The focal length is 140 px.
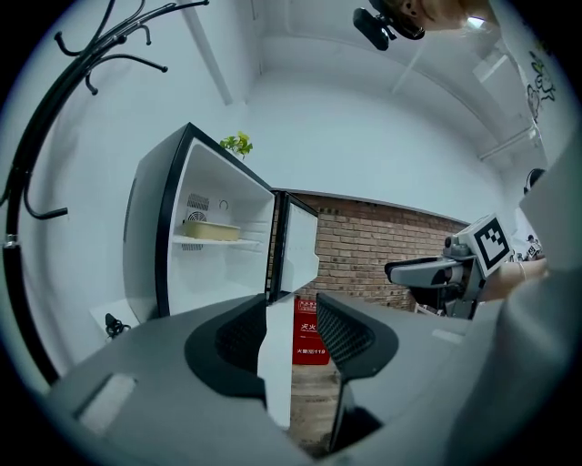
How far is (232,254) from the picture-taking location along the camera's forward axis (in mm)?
572

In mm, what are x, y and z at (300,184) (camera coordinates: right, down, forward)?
(60, -349, 1013)

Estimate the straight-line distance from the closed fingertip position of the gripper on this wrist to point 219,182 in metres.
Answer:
0.440

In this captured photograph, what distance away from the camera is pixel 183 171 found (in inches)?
7.58

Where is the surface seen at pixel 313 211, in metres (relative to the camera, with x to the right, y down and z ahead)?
(0.124, -0.110, 0.809)

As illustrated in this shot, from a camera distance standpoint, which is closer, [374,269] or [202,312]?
[202,312]

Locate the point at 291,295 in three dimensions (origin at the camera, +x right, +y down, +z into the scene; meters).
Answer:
(-0.006, 0.344, 0.679)

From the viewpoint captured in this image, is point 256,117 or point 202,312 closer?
point 202,312

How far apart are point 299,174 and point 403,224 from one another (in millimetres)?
1104

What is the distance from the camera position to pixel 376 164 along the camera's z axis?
1.003 m

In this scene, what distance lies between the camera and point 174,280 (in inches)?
13.63

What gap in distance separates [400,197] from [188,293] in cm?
151.3

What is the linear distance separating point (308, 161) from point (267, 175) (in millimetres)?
342

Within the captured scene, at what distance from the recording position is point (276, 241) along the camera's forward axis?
534 mm

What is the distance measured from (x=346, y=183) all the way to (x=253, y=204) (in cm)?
77.6

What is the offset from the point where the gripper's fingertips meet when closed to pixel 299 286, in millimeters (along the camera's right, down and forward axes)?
(24, 205, 491)

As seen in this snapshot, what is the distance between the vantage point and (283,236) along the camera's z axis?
53.5cm

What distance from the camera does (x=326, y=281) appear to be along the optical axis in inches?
43.98

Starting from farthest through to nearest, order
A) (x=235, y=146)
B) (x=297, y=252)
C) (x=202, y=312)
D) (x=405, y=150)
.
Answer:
(x=405, y=150) → (x=297, y=252) → (x=235, y=146) → (x=202, y=312)

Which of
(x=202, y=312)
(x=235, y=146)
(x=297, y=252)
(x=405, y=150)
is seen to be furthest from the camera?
(x=405, y=150)

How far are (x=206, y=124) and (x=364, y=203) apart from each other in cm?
138.2

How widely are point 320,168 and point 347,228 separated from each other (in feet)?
1.816

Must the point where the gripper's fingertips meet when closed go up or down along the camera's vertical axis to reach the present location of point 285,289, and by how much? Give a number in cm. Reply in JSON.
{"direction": "down", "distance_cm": 20.0}

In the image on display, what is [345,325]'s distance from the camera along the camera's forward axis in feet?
0.246

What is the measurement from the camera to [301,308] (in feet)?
3.184

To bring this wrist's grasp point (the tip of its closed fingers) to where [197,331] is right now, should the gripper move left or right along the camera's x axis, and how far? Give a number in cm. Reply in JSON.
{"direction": "left", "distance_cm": 5.7}

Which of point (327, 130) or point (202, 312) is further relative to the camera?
point (327, 130)
